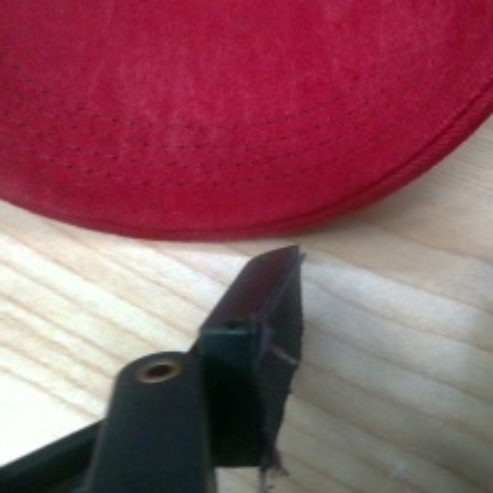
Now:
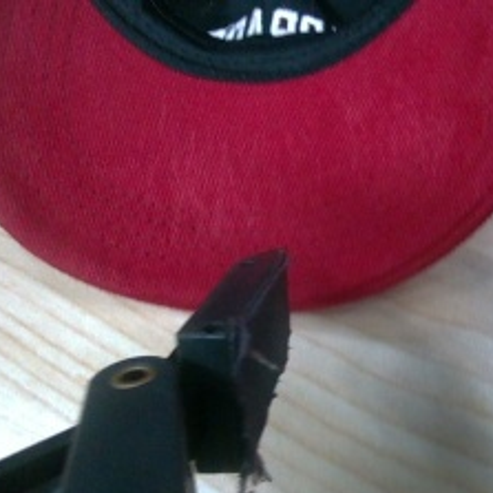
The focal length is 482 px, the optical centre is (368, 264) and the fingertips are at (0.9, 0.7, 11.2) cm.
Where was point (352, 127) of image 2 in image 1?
[332, 25]
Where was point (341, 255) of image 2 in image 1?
[318, 164]
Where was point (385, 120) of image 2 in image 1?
[371, 14]
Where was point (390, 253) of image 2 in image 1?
[373, 162]
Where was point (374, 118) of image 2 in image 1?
[358, 12]
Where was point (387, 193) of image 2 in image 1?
[375, 94]
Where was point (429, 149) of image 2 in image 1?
[423, 42]
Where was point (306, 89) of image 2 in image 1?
out of view
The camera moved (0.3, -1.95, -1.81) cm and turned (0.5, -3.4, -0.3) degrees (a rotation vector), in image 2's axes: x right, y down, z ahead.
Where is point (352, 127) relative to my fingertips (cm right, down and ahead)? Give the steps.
Match in image 1: (332, 25)
Lens distortion: small
Corrected for the turn = (332, 25) rotated by (-0.5, 3.4, 0.3) degrees = (362, 31)
Disparity in y = 31 − 127 = -96 px
Pixels from centre = 31 − 264 = -233 px
Depth = (focal length × move down − pixels from centre × move ahead) ÷ disparity = (482 × (-1.95) − (-233) × (-1.81)) ÷ (-96) = (-939.9 − 421.73) ÷ (-96) = -1361.63 ÷ (-96) = 14.2 cm
Right of the camera = (x − centre x) × depth ÷ focal length = (352 − 368) × 14.2 ÷ 482 = -0.5 cm
Down from the camera = (y − centre y) × depth ÷ focal length = (127 − 264) × 14.2 ÷ 482 = -4.0 cm
Offset = (right, down, depth) − fingertips = (-0.5, -4.0, 14.2) − (0.9, 0.7, 11.2) = (-1.4, -4.7, 3.0) cm
Would closing now pinch that exact spot? no
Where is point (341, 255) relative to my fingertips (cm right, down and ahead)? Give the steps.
Match in image 1: (318, 164)
Lens distortion: small
Corrected for the turn = (318, 164) rotated by (-0.5, 3.4, 0.3) degrees = (347, 169)
Disparity in y = 169 − 255 = -86 px
Pixels from centre = 169 − 264 = -95 px
Depth = (focal length × move down − pixels from centre × move ahead) ÷ disparity = (482 × (-1.95) − (-95) × (-1.81)) ÷ (-86) = (-939.9 − 171.95) ÷ (-86) = -1111.85 ÷ (-86) = 12.9 cm
Right of the camera = (x − centre x) × depth ÷ focal length = (341 − 368) × 12.9 ÷ 482 = -0.7 cm
Down from the camera = (y − centre y) × depth ÷ focal length = (255 − 264) × 12.9 ÷ 482 = -0.2 cm
Offset = (right, down, depth) − fingertips = (-0.7, -0.2, 12.9) − (0.9, 0.7, 11.2) = (-1.6, -0.9, 1.7) cm
Would closing now pinch that exact spot? no
